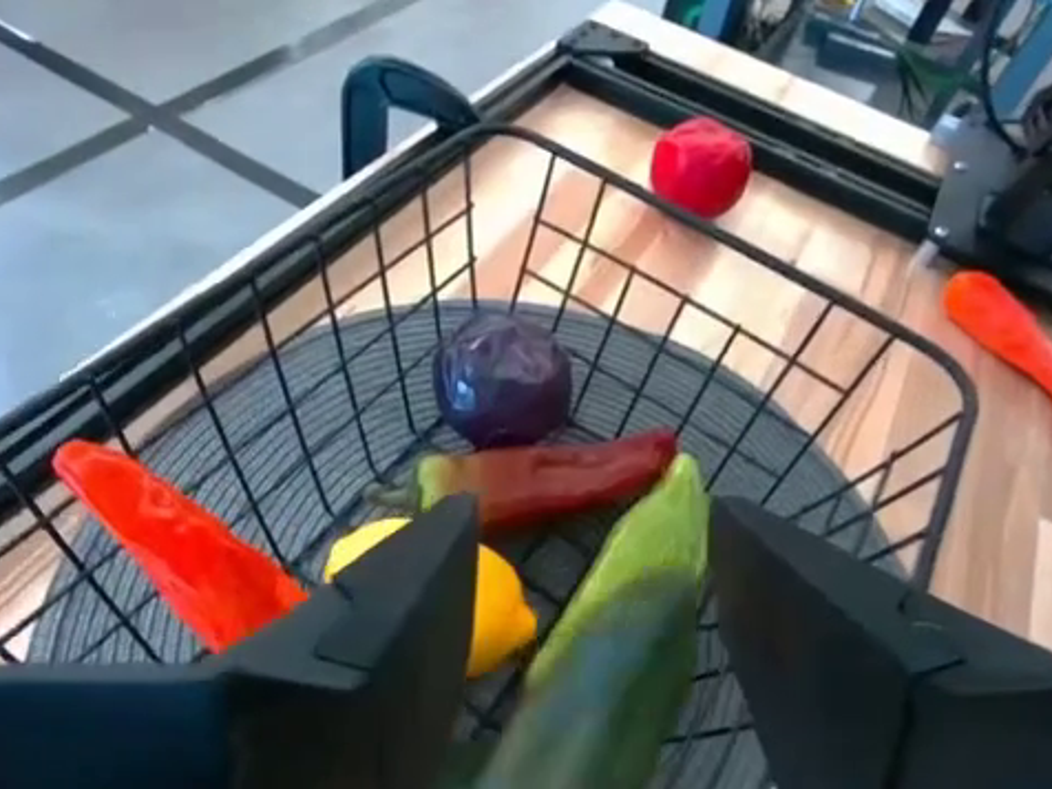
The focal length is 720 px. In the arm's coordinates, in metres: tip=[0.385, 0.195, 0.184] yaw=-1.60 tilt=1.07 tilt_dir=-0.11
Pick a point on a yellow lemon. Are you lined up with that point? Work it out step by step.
Yellow lemon: pixel (505, 619)
Going straight down, the gripper lands: below the image
Offset right in the image ≈ 0.000 m
Offset up in the image ≈ 0.056 m
Image right, in the arm's axes = (cos(yaw), sin(yaw)) = (cos(-1.60), sin(-1.60)) = (-0.029, -1.000)
Image up, in the arm's axes = (-sin(yaw), cos(yaw)) = (1.000, -0.029)
Move = offset right × image right + offset up × image up = 0.000 × (-0.029, -1.000) + 0.056 × (1.000, -0.029) = (0.056, -0.002) m
Goal = tip + move = (0.385, 0.195) + (0.056, -0.002) = (0.441, 0.193) m
Length of the move = √(0.056² + (-0.002)²) = 0.056 m
Lined up (within 0.02 m)? 0.056 ≥ 0.02, so no
